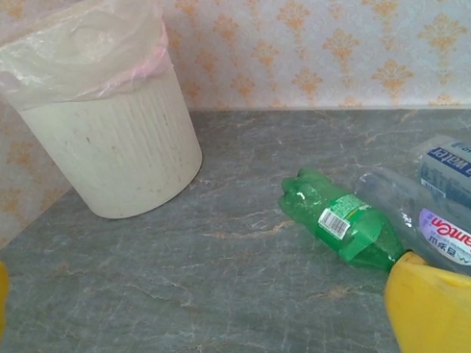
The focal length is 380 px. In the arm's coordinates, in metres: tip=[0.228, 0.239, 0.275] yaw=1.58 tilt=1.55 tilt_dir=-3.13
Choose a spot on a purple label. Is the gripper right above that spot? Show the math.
Purple label: at (453, 243)
Going straight down, the gripper lands: below the picture
Offset right in the picture: about 0.147 m
Offset up in the picture: about 0.167 m
Picture right, in the arm's axes = (cos(yaw), sin(yaw)) = (cos(1.58), sin(1.58)) = (-0.009, 1.000)
Picture up, in the arm's axes = (-sin(yaw), cos(yaw)) = (-1.000, -0.009)
Move = offset right * picture right + offset up * picture up = 0.147 * (-0.009, 1.000) + 0.167 * (-1.000, -0.009) = (-0.168, 0.145) m
Goal = tip + move = (0.228, 0.239) + (-0.168, 0.145) = (0.060, 0.384) m
Distance to move = sqrt((-0.168)^2 + 0.145^2) = 0.222 m
Lined up (within 0.02 m)? 0.222 >= 0.02, so no
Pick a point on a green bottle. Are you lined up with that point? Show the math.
Green bottle: at (342, 219)
Going straight down, the gripper lands: below the picture
Offset right in the picture: about 0.074 m
Offset up in the picture: about 0.217 m
Picture right, in the arm's axes = (cos(yaw), sin(yaw)) = (cos(1.58), sin(1.58)) = (-0.009, 1.000)
Picture up, in the arm's axes = (-sin(yaw), cos(yaw)) = (-1.000, -0.009)
Move = offset right * picture right + offset up * picture up = 0.074 * (-0.009, 1.000) + 0.217 * (-1.000, -0.009) = (-0.218, 0.072) m
Goal = tip + move = (0.228, 0.239) + (-0.218, 0.072) = (0.010, 0.311) m
Distance to move = sqrt((-0.218)^2 + 0.072^2) = 0.230 m
Lined up (within 0.02 m)? 0.230 >= 0.02, so no
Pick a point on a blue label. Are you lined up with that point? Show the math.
Blue label: at (462, 165)
Going straight down, the gripper lands: below the picture
Offset right in the picture: about 0.200 m
Offset up in the picture: about 0.241 m
Picture right, in the arm's axes = (cos(yaw), sin(yaw)) = (cos(1.58), sin(1.58)) = (-0.009, 1.000)
Picture up, in the arm's axes = (-sin(yaw), cos(yaw)) = (-1.000, -0.009)
Move = offset right * picture right + offset up * picture up = 0.200 * (-0.009, 1.000) + 0.241 * (-1.000, -0.009) = (-0.243, 0.198) m
Goal = tip + move = (0.228, 0.239) + (-0.243, 0.198) = (-0.015, 0.437) m
Distance to move = sqrt((-0.243)^2 + 0.198^2) = 0.313 m
Lined up (within 0.02 m)? 0.313 >= 0.02, so no
